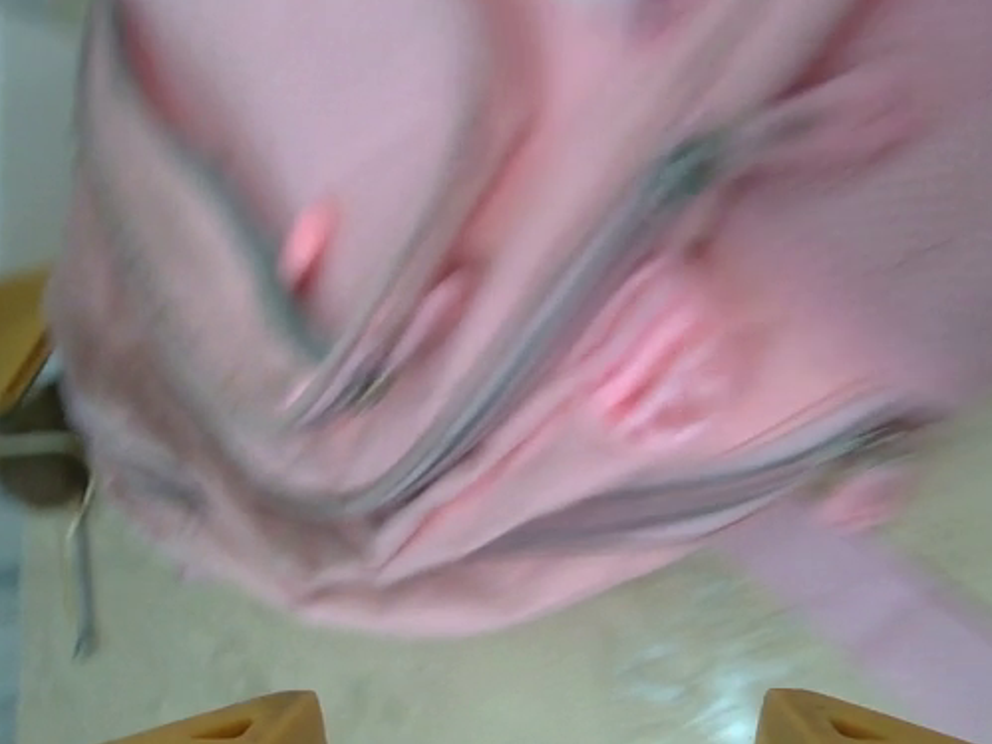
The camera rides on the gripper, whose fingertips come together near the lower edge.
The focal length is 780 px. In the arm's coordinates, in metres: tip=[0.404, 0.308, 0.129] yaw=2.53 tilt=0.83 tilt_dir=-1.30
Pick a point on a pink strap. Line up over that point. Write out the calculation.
Pink strap: at (939, 629)
Where the gripper would land: (860, 611)
Gap right in the picture ≈ 0.017 m
Gap up in the picture ≈ -0.003 m
Picture right, in the arm's axes = (cos(yaw), sin(yaw)) = (cos(2.53), sin(2.53)) = (-0.819, 0.574)
Picture up, in the arm's axes = (-sin(yaw), cos(yaw)) = (-0.574, -0.819)
Move = gap right · picture right + gap up · picture up = 0.017 · (-0.819, 0.574) + (-0.003) · (-0.574, -0.819) = (-0.012, 0.012) m
New position = tip + move = (0.404, 0.308) + (-0.012, 0.012) = (0.392, 0.320) m
Length of the move = √((-0.012)² + 0.012²) = 0.017 m
Already lined up (within 0.02 m)? 0.017 < 0.02, so yes
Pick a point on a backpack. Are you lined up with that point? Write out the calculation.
Backpack: at (563, 271)
Where the gripper would land: (860, 611)
Gap right in the picture ≈ -0.045 m
Gap up in the picture ≈ 0.076 m
Picture right, in the arm's axes = (cos(yaw), sin(yaw)) = (cos(2.53), sin(2.53)) = (-0.819, 0.574)
Picture up, in the arm's axes = (-sin(yaw), cos(yaw)) = (-0.574, -0.819)
Move = gap right · picture right + gap up · picture up = -0.045 · (-0.819, 0.574) + 0.076 · (-0.574, -0.819) = (-0.007, -0.088) m
New position = tip + move = (0.404, 0.308) + (-0.007, -0.088) = (0.397, 0.220) m
Length of the move = √((-0.007)² + (-0.088)²) = 0.088 m
Lined up (within 0.02 m)? 0.088 ≥ 0.02, so no
